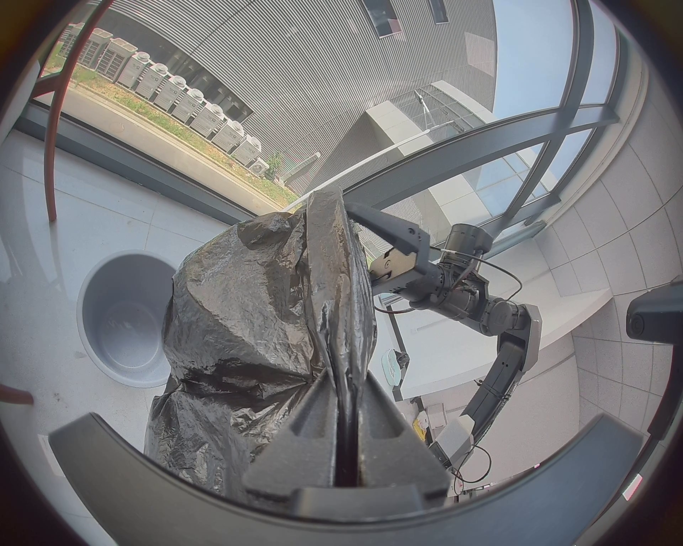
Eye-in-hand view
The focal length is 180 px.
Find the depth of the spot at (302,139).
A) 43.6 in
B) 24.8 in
B
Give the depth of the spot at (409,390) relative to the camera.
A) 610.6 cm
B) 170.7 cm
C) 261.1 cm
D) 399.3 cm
B
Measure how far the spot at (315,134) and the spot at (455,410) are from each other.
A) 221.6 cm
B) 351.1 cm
B
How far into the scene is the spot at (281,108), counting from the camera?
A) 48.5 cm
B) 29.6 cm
A
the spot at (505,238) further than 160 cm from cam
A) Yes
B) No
A
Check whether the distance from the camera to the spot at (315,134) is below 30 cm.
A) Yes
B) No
B
